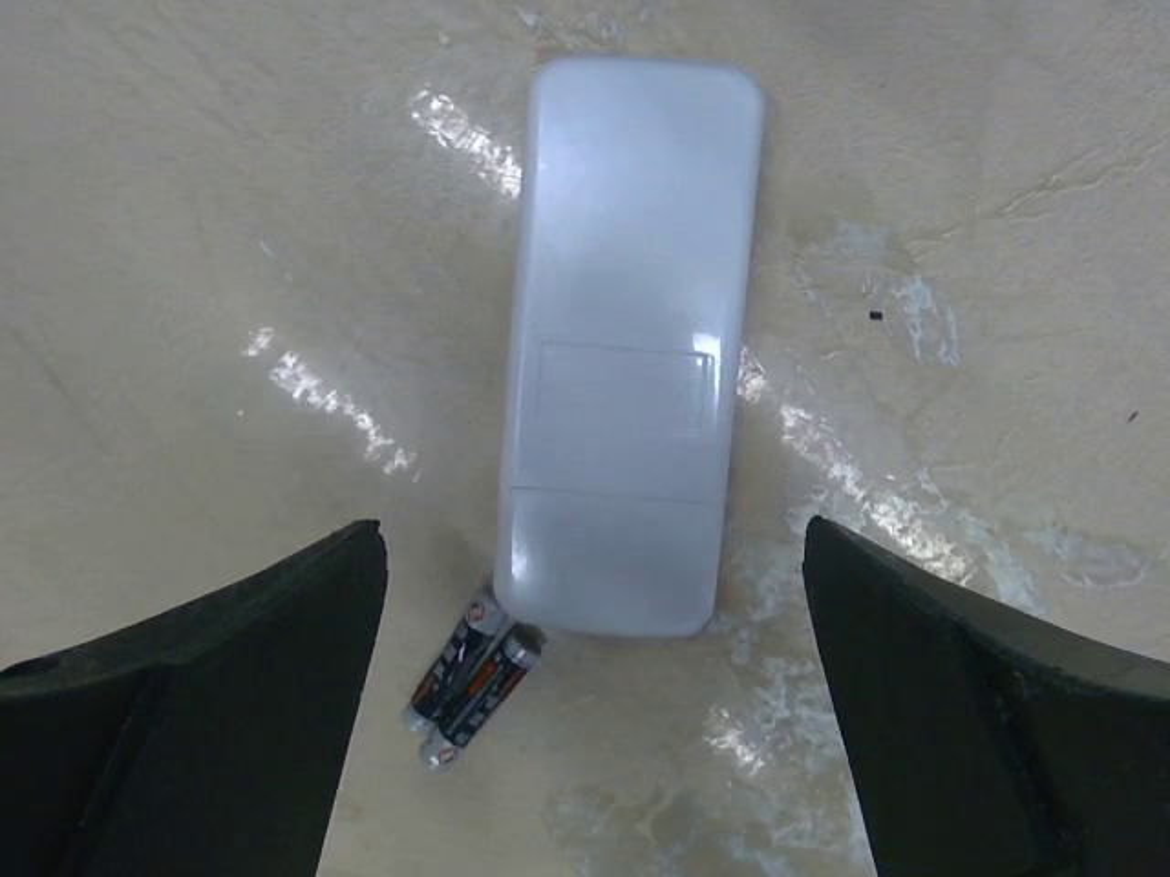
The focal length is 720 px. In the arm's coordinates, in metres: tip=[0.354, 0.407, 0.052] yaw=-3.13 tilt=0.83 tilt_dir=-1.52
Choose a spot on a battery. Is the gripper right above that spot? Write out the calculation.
Battery: at (509, 662)
Where the gripper would land: (597, 521)
Gap right in the picture ~ -0.023 m
Gap up in the picture ~ -0.038 m
Picture right, in the arm's axes = (cos(yaw), sin(yaw)) = (cos(-3.13), sin(-3.13)) = (-1.000, -0.012)
Picture up, in the arm's axes = (-sin(yaw), cos(yaw)) = (0.012, -1.000)
Move = gap right * picture right + gap up * picture up = -0.023 * (-1.000, -0.012) + (-0.038) * (0.012, -1.000) = (0.023, 0.038) m
Target = tip + move = (0.354, 0.407) + (0.023, 0.038) = (0.377, 0.445) m
Distance to move = sqrt(0.023**2 + 0.038**2) = 0.044 m
Lined up (within 0.02 m)? 0.044 >= 0.02, so no
